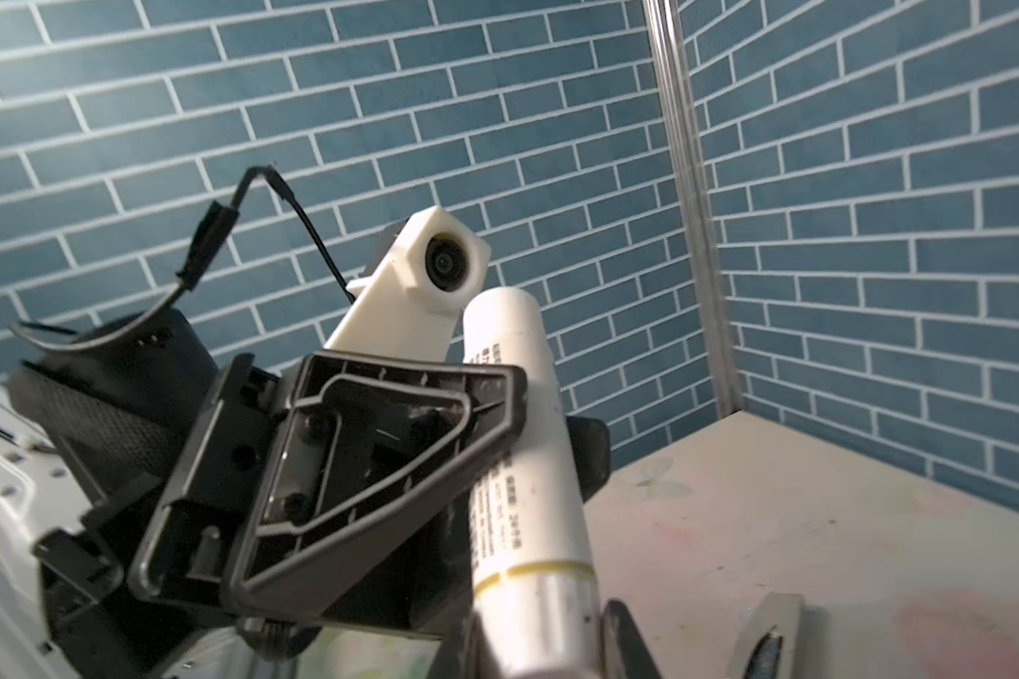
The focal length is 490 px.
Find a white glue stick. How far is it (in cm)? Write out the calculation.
Pixel: (530, 549)
Edges: (471, 499), (579, 485)
Size in pixels = sqrt((579 - 471)**2 + (499 - 485)**2) = 109 px
True size ~ 2.3 cm
Distance from the camera = focal length * true size / size in pixels = 490 * 2.3 / 109 = 10.3 cm
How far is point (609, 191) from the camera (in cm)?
75.0
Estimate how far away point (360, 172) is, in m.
0.628
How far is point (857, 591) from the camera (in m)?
0.449
